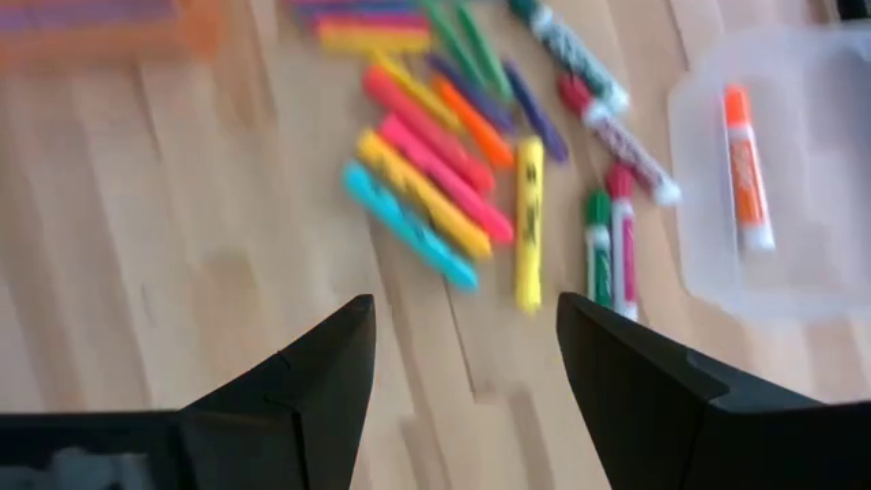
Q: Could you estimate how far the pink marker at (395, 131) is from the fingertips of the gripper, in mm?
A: 225 mm.
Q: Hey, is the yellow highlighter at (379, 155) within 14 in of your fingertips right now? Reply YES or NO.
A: YES.
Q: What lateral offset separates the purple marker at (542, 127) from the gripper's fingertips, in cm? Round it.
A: Right: 7 cm.
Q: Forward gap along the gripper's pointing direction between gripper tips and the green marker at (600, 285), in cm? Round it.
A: 19 cm.
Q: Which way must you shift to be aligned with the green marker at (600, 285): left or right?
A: Right.
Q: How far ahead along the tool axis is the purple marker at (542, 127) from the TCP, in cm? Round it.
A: 24 cm.
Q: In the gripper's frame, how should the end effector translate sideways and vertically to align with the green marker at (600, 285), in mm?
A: Right: 110 mm / down: 85 mm.
